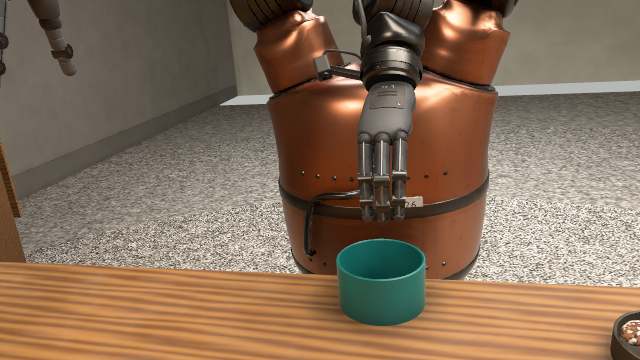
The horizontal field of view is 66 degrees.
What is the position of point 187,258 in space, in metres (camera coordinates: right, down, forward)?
(-0.656, 0.389, 2.455)

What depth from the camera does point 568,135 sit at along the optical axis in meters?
4.133

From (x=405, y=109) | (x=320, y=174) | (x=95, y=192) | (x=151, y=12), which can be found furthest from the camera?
(x=151, y=12)

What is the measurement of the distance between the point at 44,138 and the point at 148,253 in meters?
1.827

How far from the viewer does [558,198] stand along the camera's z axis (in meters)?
2.858

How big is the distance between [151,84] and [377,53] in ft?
16.743

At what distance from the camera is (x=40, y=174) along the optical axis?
12.081 feet

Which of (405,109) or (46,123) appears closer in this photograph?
(405,109)

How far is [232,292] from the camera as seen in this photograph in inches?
24.36

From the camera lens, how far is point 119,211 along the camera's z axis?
10.334ft

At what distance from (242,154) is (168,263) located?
6.426ft

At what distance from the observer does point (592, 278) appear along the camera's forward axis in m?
2.030

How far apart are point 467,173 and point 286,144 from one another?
0.288 m

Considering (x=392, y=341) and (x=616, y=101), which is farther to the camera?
(x=616, y=101)

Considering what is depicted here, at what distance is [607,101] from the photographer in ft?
17.458

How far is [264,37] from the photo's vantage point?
32.14 inches

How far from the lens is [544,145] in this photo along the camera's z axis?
3.902 m

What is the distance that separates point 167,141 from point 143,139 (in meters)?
0.281

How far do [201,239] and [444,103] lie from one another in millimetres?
2147

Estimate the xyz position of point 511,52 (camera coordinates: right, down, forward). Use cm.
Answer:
(255.9, -170.4, 662.2)

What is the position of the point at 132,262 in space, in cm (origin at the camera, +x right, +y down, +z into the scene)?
(-92.9, 40.9, 245.4)

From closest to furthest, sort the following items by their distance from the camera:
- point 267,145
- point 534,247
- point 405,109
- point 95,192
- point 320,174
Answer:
1. point 405,109
2. point 320,174
3. point 534,247
4. point 95,192
5. point 267,145
